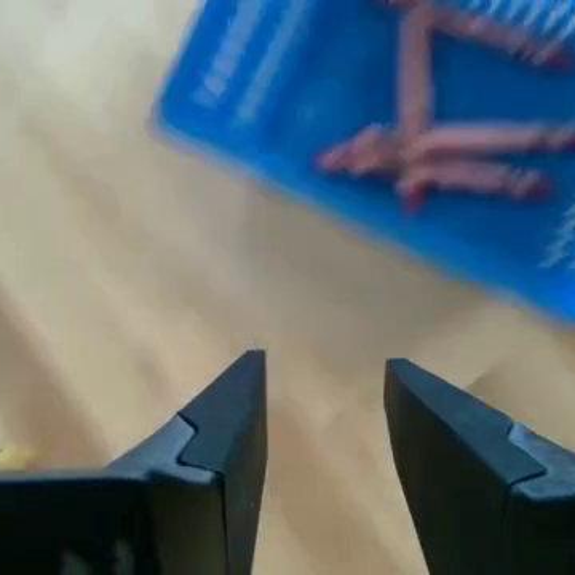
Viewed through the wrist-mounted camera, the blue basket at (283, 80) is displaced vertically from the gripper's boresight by 2.4 in up.
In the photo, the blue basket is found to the left of the gripper.
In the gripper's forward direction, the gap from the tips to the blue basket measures 5.4 in.
